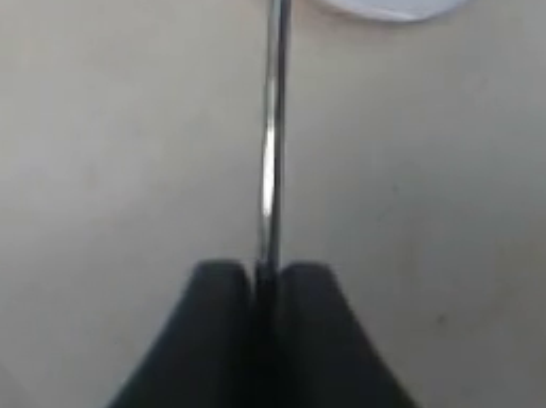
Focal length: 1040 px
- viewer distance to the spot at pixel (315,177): 20.1 cm
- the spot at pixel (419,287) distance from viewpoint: 20.5 cm
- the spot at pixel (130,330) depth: 18.2 cm
